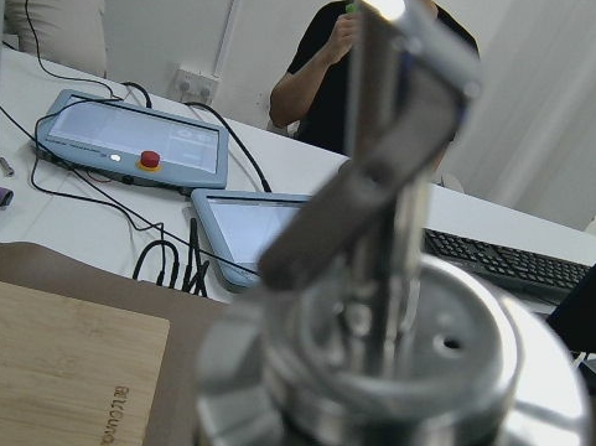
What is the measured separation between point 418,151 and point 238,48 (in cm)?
235.6

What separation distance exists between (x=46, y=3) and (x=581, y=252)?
130.4 cm

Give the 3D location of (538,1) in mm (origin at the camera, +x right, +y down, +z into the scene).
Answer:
(917, -843, 2227)

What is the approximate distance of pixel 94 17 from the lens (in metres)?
1.359

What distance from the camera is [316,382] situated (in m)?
0.132

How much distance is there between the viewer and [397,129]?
0.120 metres

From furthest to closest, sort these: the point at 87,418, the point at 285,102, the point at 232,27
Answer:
the point at 232,27 > the point at 285,102 > the point at 87,418

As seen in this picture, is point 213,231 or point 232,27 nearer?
point 213,231

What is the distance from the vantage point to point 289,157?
3.741ft

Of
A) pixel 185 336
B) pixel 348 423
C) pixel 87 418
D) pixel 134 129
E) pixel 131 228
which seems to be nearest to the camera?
pixel 348 423

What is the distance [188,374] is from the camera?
0.485 metres

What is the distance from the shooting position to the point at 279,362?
0.138m

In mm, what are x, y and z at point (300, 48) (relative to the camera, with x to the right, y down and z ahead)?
(6, -462, 1544)

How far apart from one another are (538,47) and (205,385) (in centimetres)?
248.7

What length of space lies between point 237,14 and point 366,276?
7.607 feet

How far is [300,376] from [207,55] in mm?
2376

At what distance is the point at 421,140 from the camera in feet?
0.393

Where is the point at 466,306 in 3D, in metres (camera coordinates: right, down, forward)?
(0.045, 0.023, 0.153)

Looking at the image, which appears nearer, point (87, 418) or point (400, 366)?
point (400, 366)

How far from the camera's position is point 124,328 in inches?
18.97

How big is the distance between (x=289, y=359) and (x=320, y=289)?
26 mm

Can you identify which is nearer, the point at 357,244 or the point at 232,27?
the point at 357,244

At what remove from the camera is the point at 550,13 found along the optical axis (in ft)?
7.366
